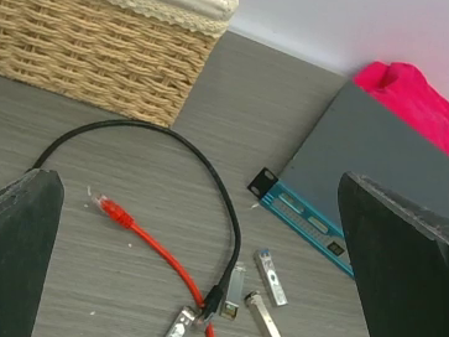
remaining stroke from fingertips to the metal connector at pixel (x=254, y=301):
8.0 cm
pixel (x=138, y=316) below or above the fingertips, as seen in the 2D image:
Below
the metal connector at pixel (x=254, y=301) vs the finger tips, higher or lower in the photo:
Lower
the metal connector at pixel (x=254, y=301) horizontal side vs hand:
Right
